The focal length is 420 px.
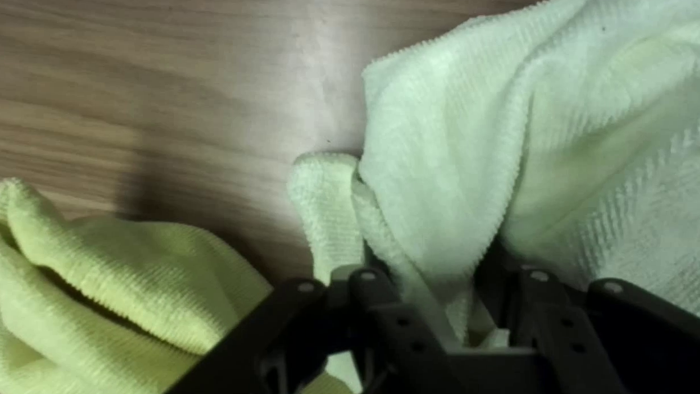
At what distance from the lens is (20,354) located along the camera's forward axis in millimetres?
191

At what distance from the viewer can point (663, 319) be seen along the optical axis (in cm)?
10.4

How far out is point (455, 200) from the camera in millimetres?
142

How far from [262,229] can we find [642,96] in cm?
15.6

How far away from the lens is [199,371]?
0.087 meters

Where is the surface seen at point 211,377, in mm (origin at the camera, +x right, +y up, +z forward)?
(-28, -37, 85)

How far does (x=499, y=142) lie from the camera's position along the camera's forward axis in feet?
0.433

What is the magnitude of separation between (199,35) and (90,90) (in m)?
0.064

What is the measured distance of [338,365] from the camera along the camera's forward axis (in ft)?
0.530

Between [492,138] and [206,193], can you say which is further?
[206,193]

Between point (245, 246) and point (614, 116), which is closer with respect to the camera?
point (614, 116)

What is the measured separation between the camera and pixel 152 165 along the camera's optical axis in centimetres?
20.5

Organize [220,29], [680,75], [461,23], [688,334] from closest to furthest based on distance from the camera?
[688,334] → [680,75] → [461,23] → [220,29]

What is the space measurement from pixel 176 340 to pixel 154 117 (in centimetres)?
10.9

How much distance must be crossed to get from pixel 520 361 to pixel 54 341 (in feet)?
0.466

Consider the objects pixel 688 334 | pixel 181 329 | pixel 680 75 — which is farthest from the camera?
pixel 181 329

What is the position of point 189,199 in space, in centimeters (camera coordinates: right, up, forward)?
(-7.8, -0.1, 20.4)

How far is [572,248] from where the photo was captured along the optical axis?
128 mm

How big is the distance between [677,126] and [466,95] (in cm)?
5.9

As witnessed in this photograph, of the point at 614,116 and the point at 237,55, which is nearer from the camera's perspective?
the point at 614,116

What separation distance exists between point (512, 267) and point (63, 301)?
0.148 meters

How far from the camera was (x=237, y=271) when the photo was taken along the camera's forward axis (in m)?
0.178

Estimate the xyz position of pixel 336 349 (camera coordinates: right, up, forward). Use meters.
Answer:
(-0.004, -0.044, 0.120)
